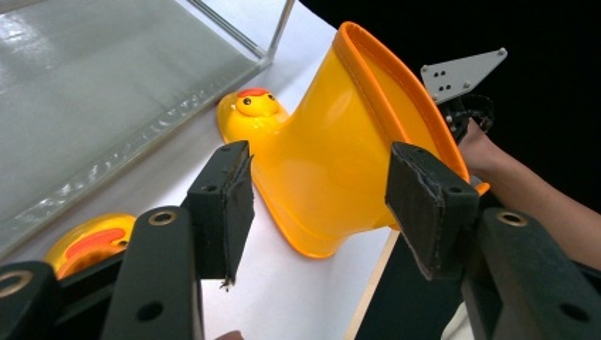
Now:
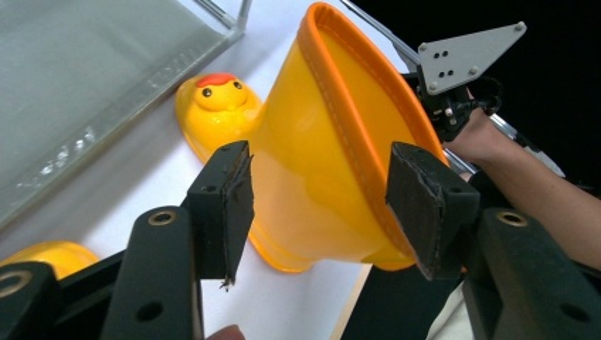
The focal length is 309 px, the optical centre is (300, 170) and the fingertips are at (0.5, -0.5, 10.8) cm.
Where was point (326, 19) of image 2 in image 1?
[353, 34]
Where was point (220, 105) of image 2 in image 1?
[257, 112]
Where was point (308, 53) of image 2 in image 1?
[341, 53]
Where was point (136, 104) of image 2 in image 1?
[185, 112]
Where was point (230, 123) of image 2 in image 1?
[265, 127]
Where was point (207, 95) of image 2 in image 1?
[247, 103]
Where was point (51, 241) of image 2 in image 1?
[115, 213]
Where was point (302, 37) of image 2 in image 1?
[336, 44]
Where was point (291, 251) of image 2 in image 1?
[319, 237]
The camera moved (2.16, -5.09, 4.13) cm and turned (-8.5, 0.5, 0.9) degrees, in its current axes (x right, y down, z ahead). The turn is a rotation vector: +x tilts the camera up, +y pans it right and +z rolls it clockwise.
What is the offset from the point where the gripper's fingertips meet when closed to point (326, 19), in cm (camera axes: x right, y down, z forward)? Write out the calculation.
In image 1: (353, 34)
Lens distortion: small
With the camera's turn undone = (353, 34) rotated by (8.5, -0.5, -0.9) degrees = (352, -26)
Shift in y = -26 − 19 = -45 px
Pixels from centre = -26 − 170 = -196 px
Depth = (focal length × move down − pixels from centre × move ahead) ÷ shift = (309 × (-5.09) − (-196) × 4.13) ÷ (-45) = (-1572.81 − (-809.48)) ÷ (-45) = -763.33 ÷ (-45) = 17.0 cm
Right of the camera = (x − centre x) × depth ÷ focal length = (326 − 300) × 17.0 ÷ 309 = 1.4 cm
Down from the camera = (y − centre y) × depth ÷ focal length = (19 − 170) × 17.0 ÷ 309 = -8.3 cm
From the fingertips = (right, down, depth) − fingertips = (1.4, -8.3, 17.0) − (0.5, -0.5, 10.8) = (0.9, -7.8, 6.2) cm
Between the fingers? no
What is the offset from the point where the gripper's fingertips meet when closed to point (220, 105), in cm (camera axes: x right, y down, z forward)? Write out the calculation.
In image 1: (257, 112)
Lens distortion: small
With the camera's turn undone = (257, 112) rotated by (8.5, -0.5, -0.9) degrees = (251, 63)
Shift in y = 63 − 105 = -42 px
Pixels from centre = 63 − 170 = -107 px
Depth = (focal length × move down − pixels from centre × move ahead) ÷ shift = (309 × (-5.09) − (-107) × 4.13) ÷ (-42) = (-1572.81 − (-441.91)) ÷ (-42) = -1130.9 ÷ (-42) = 26.9 cm
Right of the camera = (x − centre x) × depth ÷ focal length = (220 − 300) × 26.9 ÷ 309 = -7.0 cm
Down from the camera = (y − centre y) × depth ÷ focal length = (105 − 170) × 26.9 ÷ 309 = -5.7 cm
From the fingertips = (right, down, depth) − fingertips = (-7.0, -5.7, 26.9) − (0.5, -0.5, 10.8) = (-7.5, -5.2, 16.1) cm
Between the fingers? no
